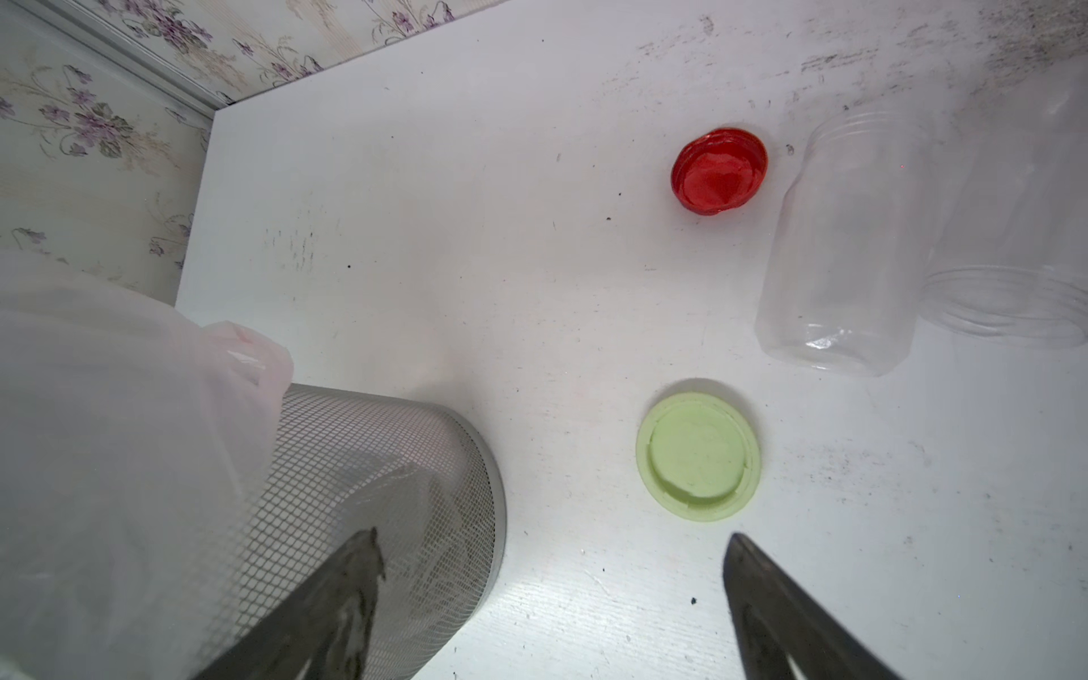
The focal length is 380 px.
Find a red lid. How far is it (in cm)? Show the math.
Position in the image: (720, 170)
Edges: (702, 136), (738, 207)
Size in the image = sqrt((738 - 702)^2 + (207 - 136)^2) = 80 px
True size ≈ 6.2 cm
Depth = focal length * true size / size in the image = 380 * 6.2 / 80 = 29.4 cm
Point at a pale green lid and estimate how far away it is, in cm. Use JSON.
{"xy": [697, 457], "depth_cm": 26.3}
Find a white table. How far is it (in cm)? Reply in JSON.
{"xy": [471, 247], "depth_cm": 37.6}
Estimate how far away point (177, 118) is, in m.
0.62
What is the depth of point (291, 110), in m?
0.54
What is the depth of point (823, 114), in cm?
27.3
